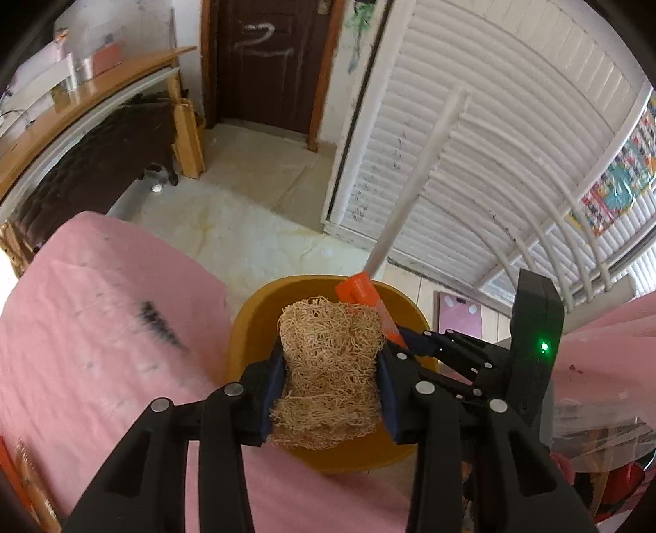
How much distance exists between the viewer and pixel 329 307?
11.9 cm

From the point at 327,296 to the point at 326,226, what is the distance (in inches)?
31.95

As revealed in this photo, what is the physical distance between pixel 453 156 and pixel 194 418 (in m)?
0.380

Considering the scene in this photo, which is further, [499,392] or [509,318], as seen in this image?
[509,318]

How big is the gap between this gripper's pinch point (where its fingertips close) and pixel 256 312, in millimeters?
141

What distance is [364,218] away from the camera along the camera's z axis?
0.965m

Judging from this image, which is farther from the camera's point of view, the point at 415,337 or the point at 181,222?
the point at 181,222

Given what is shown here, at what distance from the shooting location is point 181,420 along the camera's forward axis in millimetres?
62

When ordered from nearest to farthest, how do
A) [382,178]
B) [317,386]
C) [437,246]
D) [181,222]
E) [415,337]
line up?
[317,386], [415,337], [382,178], [437,246], [181,222]

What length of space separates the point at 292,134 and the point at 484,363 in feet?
5.461

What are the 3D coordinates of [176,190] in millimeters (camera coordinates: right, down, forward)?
(-830, -484, 1117)

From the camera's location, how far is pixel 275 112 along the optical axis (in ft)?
4.384

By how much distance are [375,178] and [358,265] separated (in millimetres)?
407

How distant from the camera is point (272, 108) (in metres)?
1.312

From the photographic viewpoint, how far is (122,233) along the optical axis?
0.569 feet

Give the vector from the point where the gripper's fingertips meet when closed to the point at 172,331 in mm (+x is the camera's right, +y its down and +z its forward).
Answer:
(-107, 1, 15)

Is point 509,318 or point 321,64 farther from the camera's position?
point 509,318

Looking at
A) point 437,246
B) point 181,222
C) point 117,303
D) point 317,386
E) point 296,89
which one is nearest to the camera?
point 317,386

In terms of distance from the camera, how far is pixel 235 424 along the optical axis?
2.51 inches

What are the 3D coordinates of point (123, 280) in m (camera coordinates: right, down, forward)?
(-0.146, 0.001, 0.134)

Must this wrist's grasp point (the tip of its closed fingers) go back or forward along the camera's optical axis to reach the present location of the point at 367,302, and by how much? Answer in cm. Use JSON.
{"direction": "forward", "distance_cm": 7.8}

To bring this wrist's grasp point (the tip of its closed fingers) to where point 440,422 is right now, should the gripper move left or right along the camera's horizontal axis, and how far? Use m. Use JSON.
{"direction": "right", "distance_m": 0.032}

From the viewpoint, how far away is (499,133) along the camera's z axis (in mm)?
227

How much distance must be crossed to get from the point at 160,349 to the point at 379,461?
8.63 inches

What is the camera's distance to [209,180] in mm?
1189

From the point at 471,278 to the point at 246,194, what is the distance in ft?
3.779

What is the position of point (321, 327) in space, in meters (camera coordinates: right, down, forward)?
(-0.004, 0.022, 0.112)
